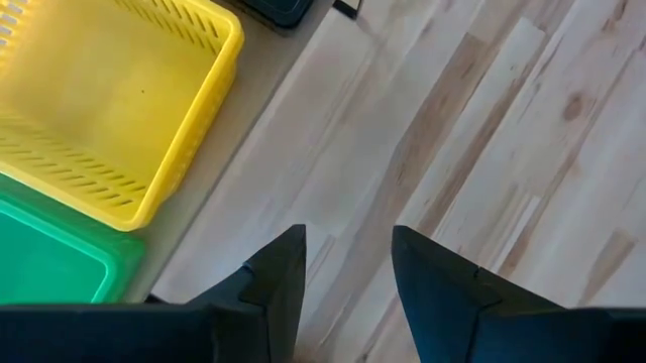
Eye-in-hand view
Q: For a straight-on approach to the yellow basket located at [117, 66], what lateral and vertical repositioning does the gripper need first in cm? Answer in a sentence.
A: Getting the TCP in line with the yellow basket takes 15.0 cm to the left and 5.6 cm up.
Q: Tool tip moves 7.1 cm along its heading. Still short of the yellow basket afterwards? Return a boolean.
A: True
